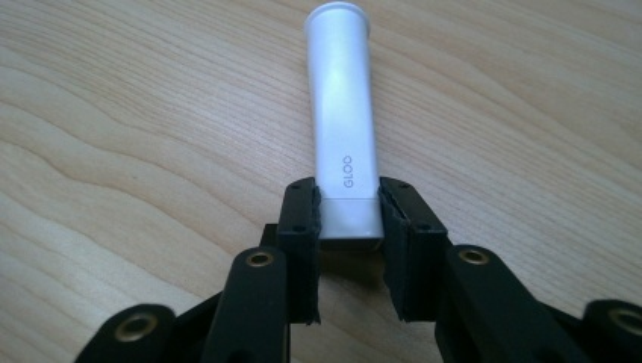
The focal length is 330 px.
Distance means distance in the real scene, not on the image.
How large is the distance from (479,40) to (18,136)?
19.8 centimetres

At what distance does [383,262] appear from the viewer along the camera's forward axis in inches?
4.29

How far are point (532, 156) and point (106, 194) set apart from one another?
0.522 feet

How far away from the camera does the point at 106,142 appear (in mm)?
126

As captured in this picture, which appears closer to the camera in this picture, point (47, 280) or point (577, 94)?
point (47, 280)

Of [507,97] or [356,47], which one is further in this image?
[507,97]

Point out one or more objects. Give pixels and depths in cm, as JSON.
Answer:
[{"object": "white glue stick", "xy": [344, 129], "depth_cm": 8.7}]

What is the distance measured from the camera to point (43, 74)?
0.140 m

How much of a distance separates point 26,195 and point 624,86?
0.241 m

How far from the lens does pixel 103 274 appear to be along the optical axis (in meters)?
0.106

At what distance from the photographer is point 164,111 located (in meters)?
0.133

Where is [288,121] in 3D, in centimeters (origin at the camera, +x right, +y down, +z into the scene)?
(-1.3, -2.4, 13.1)

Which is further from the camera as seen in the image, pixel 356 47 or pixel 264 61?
pixel 264 61

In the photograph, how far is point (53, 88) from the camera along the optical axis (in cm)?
13.7

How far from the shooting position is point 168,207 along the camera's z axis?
116 mm

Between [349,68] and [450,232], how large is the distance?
6.5 cm

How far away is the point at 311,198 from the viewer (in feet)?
0.260

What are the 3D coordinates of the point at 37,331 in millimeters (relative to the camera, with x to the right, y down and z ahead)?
(-86, 46, 99)
